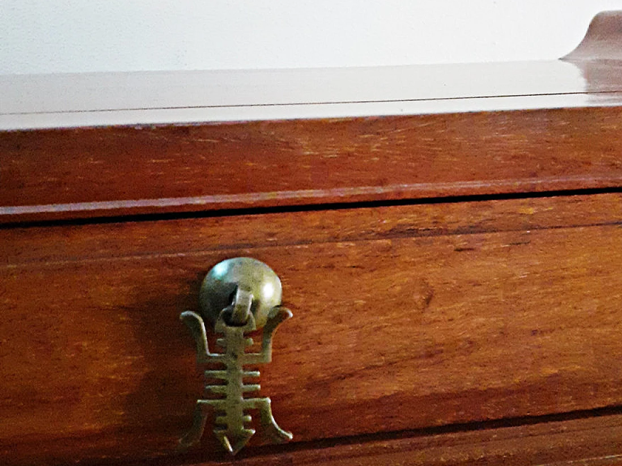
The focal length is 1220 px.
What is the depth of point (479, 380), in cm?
49.2
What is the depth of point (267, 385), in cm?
47.5
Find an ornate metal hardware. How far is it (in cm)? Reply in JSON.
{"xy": [229, 371], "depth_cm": 45.8}
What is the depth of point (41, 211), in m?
0.447
